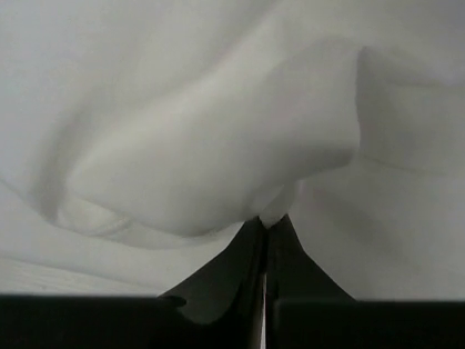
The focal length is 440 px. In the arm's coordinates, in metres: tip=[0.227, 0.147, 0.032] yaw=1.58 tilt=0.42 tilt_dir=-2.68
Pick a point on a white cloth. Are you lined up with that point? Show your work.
White cloth: at (151, 63)
Where the gripper would land: (281, 195)
Offset right in the picture ≈ -0.045 m
Offset up in the picture ≈ 0.048 m
Picture right, in the arm's axes = (cos(yaw), sin(yaw)) = (cos(1.58), sin(1.58)) = (-0.009, 1.000)
Picture up, in the arm's axes = (-sin(yaw), cos(yaw)) = (-1.000, -0.009)
Move = offset right × picture right + offset up × picture up = -0.045 × (-0.009, 1.000) + 0.048 × (-1.000, -0.009) = (-0.048, -0.045) m
Target = tip + move = (0.227, 0.147) + (-0.048, -0.045) = (0.179, 0.102) m
Distance to move = √((-0.048)² + (-0.045)²) = 0.066 m
Lined up (within 0.02 m)? 0.066 ≥ 0.02, so no
